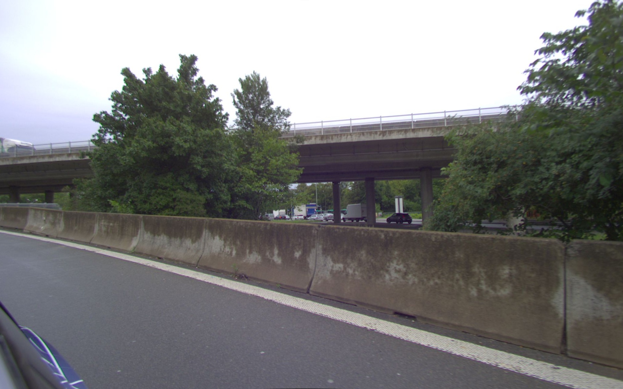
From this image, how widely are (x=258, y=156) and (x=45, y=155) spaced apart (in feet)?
102

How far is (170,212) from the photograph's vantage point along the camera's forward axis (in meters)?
12.4

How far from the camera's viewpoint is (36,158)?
34.4m

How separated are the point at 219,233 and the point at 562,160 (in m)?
6.02

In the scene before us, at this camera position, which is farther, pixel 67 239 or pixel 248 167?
pixel 248 167

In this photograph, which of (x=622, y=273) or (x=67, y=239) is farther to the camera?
(x=67, y=239)

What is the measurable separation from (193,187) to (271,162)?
574cm

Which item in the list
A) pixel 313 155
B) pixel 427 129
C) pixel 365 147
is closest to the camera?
pixel 427 129

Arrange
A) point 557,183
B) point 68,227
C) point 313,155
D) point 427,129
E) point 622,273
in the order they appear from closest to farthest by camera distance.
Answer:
point 622,273 < point 557,183 < point 68,227 < point 427,129 < point 313,155

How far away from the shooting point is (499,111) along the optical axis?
6.56 metres

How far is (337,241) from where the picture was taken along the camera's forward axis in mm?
25384

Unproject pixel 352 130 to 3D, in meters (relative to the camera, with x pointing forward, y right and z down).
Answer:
(26.80, 3.84, -5.07)

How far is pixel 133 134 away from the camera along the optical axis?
12881 mm

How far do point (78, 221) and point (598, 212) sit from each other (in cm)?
1414

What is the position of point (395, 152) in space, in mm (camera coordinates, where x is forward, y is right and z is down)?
(27618, 7561, -3377)

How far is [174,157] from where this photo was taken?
36.8ft

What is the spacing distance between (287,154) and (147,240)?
9510 millimetres

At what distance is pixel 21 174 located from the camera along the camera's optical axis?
37192 mm

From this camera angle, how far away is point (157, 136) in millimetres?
11372

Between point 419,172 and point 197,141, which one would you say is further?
point 419,172

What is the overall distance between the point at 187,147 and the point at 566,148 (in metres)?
9.99

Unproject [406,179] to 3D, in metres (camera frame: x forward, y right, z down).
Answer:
(42.26, 13.00, -1.82)

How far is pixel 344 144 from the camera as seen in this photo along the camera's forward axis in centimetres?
2525
